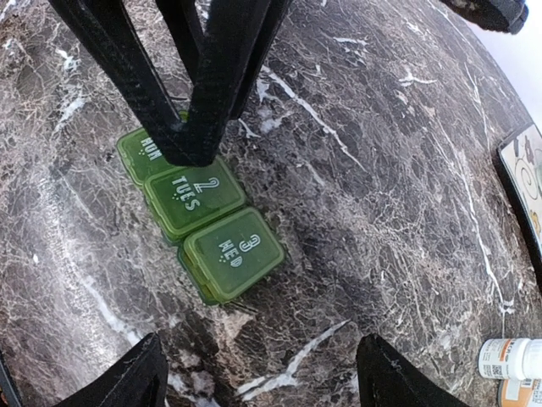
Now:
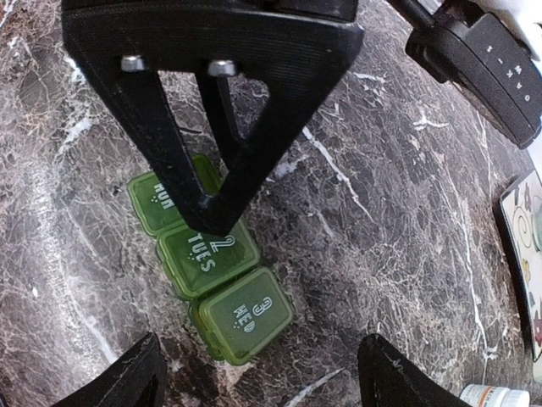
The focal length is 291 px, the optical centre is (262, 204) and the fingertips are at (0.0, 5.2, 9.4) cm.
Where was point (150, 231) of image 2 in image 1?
[138, 181]
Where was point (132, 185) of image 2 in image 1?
[121, 143]
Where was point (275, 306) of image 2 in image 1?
[263, 244]
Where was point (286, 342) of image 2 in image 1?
[285, 292]
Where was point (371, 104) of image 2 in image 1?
[353, 64]
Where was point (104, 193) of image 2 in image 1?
[98, 161]
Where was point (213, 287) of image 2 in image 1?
[199, 226]
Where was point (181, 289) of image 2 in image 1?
[167, 228]
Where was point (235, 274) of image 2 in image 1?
[220, 213]
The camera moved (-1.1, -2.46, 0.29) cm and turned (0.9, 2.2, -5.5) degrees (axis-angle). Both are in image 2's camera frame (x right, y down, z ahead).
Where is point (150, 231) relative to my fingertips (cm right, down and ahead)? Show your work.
In image 1: (138, 181)
Lens distortion: small
Corrected for the turn = (138, 181) rotated by (-0.9, -2.2, 5.5) degrees = (127, 173)
Shift in y = 173 - 231 = -58 px
Pixels from centre = 173 - 204 = -31 px
Depth = (focal length * move down - pixels from centre * move ahead) / shift = (291 * (-2.46) - (-31) * 0.29) / (-58) = (-715.86 - (-8.99)) / (-58) = -706.87 / (-58) = 12.2 cm
Right of the camera ≈ -5.0 cm
Down from the camera ≈ 1.2 cm
From the fingertips = (right, down, depth) - fingertips = (-5.0, 1.2, 12.2) - (0.0, 5.2, 9.4) = (-5.0, -4.0, 2.8) cm
Is that point where the fingertips would close? no
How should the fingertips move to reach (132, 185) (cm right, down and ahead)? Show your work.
In image 1: (121, 143)
Lens distortion: too large to triangulate
Estimated depth ≈ 11.6 cm
Right of the camera ≈ -5.6 cm
Down from the camera ≈ -0.8 cm
From the fingertips = (right, down, depth) - fingertips = (-5.6, -0.8, 11.6) - (0.0, 5.2, 9.4) = (-5.6, -6.0, 2.2) cm
Is that point where the fingertips would close? no
